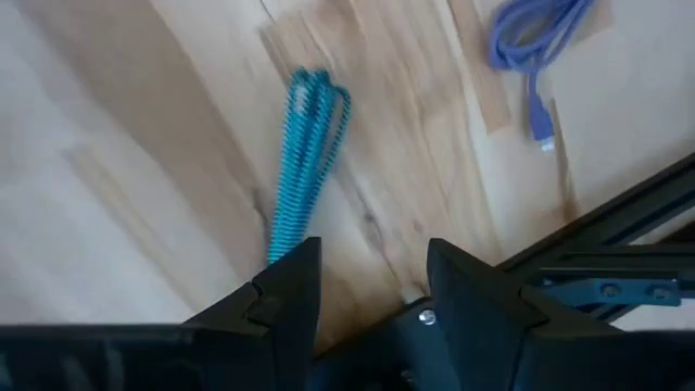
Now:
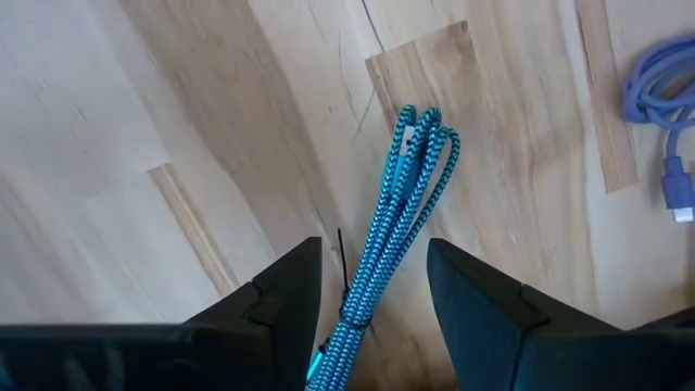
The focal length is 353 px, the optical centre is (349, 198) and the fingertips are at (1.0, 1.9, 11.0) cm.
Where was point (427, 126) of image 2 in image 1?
[315, 86]
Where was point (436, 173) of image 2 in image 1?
[333, 125]
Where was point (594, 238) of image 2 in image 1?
[484, 175]
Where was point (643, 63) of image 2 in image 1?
[498, 16]
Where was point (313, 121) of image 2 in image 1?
[216, 89]
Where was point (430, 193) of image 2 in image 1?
[330, 143]
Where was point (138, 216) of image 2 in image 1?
[60, 201]
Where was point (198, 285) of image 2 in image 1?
[134, 262]
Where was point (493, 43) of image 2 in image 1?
[371, 5]
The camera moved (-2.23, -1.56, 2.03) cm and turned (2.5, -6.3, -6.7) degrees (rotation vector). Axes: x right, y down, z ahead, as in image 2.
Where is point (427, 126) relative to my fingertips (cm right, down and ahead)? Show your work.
Match in image 1: (315, 86)
Lens distortion: small
Corrected for the turn = (315, 86) rotated by (-2.5, 6.3, 6.7) degrees = (366, 102)
Disparity in x = 366 - 427 = -61 px
Pixels from centre = 366 - 349 = 17 px
Depth = (focal length × move right - pixels from centre × move ahead) / disparity = (353 × (-2.23) - 17 × 2.03) / (-61) = (-787.19 - 34.51) / (-61) = -821.7 / (-61) = 13.5 cm
Right of the camera = (x - centre x) × depth / focal length = (427 - 349) × 13.5 / 353 = 3.0 cm
Down from the camera = (y - centre y) × depth / focal length = (126 - 198) × 13.5 / 353 = -2.8 cm
Offset = (right, down, depth) - fingertips = (3.0, -2.8, 13.5) - (1.0, 1.9, 11.0) = (2.0, -4.7, 2.5) cm
Between the fingers? no
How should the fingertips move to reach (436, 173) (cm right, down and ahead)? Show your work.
Match in image 1: (333, 125)
Lens distortion: small
Corrected for the turn = (333, 125) rotated by (-2.5, 6.3, 6.7) degrees = (379, 142)
Disparity in x = 379 - 436 = -57 px
Pixels from centre = 379 - 349 = 30 px
Depth = (focal length × move right - pixels from centre × move ahead) / disparity = (353 × (-2.23) - 30 × 2.03) / (-57) = (-787.19 - 60.9) / (-57) = -848.09 / (-57) = 14.9 cm
Right of the camera = (x - centre x) × depth / focal length = (436 - 349) × 14.9 / 353 = 3.7 cm
Down from the camera = (y - centre y) × depth / focal length = (173 - 198) × 14.9 / 353 = -1.1 cm
Offset = (right, down, depth) - fingertips = (3.7, -1.1, 14.9) - (1.0, 1.9, 11.0) = (2.7, -3.0, 3.9) cm
Between the fingers? no
